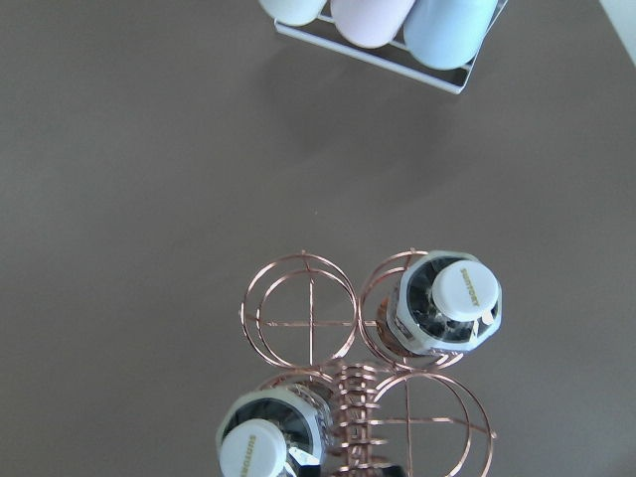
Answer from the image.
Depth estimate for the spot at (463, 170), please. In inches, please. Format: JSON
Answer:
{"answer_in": 21.1}
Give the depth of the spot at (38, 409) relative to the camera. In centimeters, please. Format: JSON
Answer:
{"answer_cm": 56.5}
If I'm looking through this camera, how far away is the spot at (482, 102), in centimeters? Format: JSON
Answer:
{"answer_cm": 53.6}
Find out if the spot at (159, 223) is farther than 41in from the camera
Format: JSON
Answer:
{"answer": false}
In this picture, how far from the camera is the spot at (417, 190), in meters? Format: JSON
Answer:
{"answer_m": 0.540}
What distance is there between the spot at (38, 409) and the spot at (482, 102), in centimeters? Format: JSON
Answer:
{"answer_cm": 64.9}
